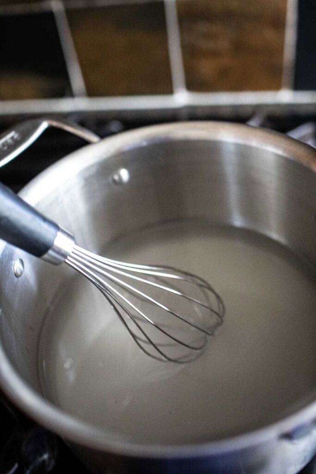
The real-world width of the whisk wire near [139, 316] is close to 56 mm.
The image puts the whisk wire near [139, 316] at a depth of 613 mm.
